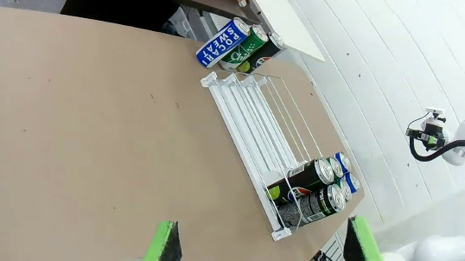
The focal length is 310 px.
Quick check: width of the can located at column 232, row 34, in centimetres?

5 centimetres wide.

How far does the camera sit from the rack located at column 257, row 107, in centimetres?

Looks like 81 centimetres.

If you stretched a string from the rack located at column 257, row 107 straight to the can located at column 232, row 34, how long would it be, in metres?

Estimated: 0.22 metres.

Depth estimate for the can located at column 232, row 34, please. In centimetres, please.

It's about 66 centimetres away.

